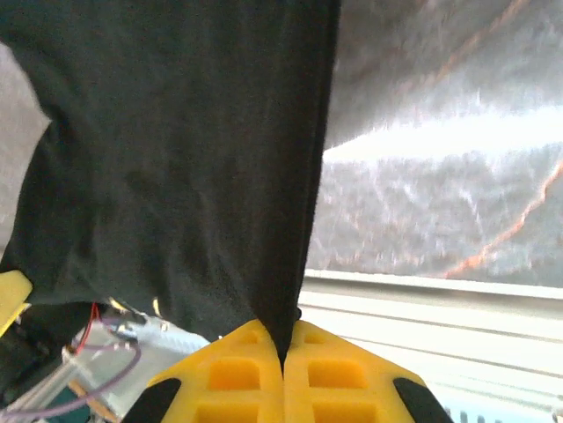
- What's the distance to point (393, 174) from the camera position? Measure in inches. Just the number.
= 6.6
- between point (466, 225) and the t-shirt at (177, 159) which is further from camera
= t-shirt at (177, 159)
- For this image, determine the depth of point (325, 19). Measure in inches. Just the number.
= 5.2
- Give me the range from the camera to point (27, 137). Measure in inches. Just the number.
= 11.5
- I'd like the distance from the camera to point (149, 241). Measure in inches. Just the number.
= 9.5
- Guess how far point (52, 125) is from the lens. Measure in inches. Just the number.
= 10.2
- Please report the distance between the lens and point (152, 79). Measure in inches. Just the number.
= 7.8
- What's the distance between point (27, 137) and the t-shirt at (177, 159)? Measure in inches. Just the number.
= 6.8
